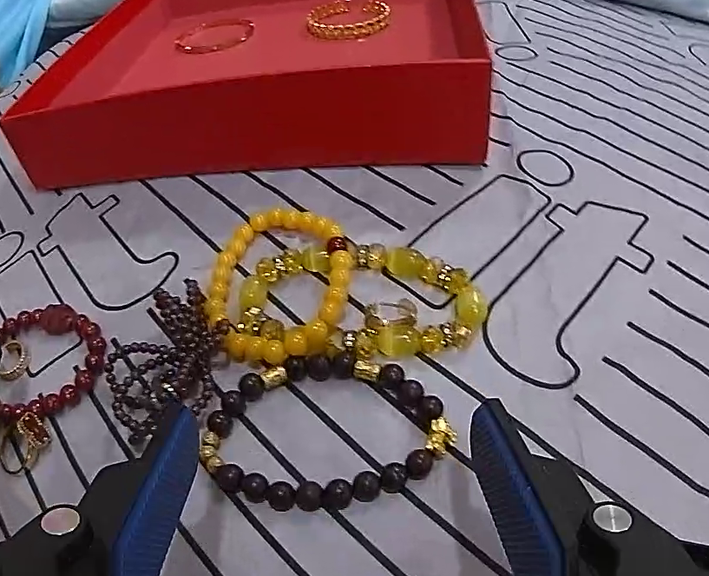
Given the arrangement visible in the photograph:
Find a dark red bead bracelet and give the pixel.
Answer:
(91, 334)

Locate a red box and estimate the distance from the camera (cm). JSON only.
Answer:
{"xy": [244, 140], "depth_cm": 22.6}

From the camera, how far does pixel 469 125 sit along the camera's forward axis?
0.691 feet

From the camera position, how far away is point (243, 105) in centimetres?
21.1

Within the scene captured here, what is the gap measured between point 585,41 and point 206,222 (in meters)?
0.27

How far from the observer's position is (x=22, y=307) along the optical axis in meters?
0.20

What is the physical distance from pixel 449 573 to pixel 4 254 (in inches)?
9.58

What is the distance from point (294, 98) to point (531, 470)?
0.17 meters

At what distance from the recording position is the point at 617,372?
0.517ft

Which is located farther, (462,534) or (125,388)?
(125,388)

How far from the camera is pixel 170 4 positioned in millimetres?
391

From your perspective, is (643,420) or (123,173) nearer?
(643,420)

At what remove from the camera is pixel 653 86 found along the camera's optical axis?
26.6 cm

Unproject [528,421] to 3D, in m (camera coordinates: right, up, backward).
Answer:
(0.052, -0.040, -0.152)

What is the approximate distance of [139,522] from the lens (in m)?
0.08

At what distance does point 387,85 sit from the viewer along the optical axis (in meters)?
0.20

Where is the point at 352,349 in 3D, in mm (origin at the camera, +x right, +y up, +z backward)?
(-1, -20, -170)

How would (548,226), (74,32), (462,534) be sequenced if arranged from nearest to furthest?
(462,534) → (548,226) → (74,32)

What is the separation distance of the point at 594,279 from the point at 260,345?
0.12m
